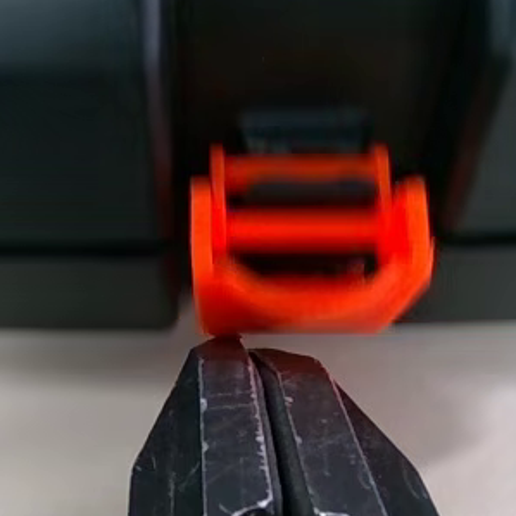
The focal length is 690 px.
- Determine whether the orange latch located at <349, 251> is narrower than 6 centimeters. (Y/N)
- Y.
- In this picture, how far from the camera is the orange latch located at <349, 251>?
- 0.080 meters.
